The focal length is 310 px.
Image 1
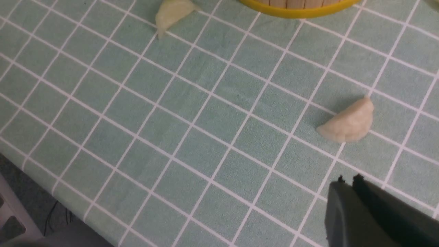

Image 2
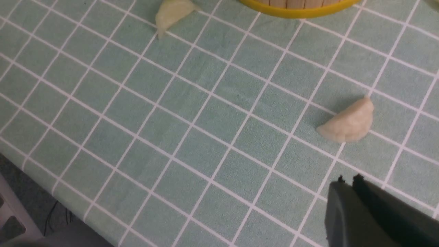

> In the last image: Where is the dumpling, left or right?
right
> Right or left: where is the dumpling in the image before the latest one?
right
